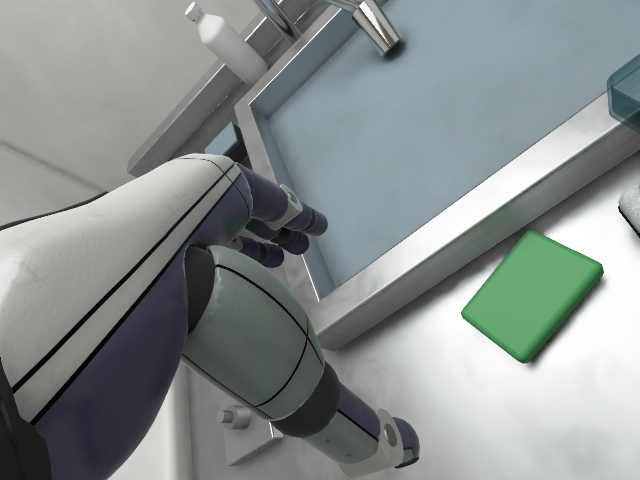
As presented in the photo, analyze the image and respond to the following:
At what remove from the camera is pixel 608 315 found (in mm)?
396

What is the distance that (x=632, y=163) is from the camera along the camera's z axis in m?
0.438

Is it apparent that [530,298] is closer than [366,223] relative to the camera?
Yes

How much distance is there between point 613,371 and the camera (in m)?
0.375

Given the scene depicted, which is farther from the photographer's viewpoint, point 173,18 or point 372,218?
point 173,18

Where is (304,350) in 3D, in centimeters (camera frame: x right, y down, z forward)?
(-0.4, 2.8, 9.2)

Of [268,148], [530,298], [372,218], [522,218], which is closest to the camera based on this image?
[530,298]

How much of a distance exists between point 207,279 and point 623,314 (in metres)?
0.468

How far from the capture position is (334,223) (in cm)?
69.4

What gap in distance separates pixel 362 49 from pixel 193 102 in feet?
2.099

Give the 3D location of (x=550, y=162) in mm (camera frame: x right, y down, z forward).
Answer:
(266, -89, 423)

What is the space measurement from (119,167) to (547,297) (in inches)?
99.67

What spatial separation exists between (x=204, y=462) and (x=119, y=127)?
2094 millimetres

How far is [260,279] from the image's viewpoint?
87mm

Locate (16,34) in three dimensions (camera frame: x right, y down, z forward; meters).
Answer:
(-1.433, -0.970, 1.731)

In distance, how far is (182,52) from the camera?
1.992 m

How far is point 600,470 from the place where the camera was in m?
0.353

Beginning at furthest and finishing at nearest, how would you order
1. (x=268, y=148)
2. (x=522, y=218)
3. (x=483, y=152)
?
(x=268, y=148) > (x=483, y=152) > (x=522, y=218)

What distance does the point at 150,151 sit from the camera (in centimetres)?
130.7

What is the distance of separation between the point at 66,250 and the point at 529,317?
458 millimetres

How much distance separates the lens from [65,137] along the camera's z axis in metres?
2.123

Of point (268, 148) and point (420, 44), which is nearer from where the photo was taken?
point (420, 44)

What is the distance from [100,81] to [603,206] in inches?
90.90
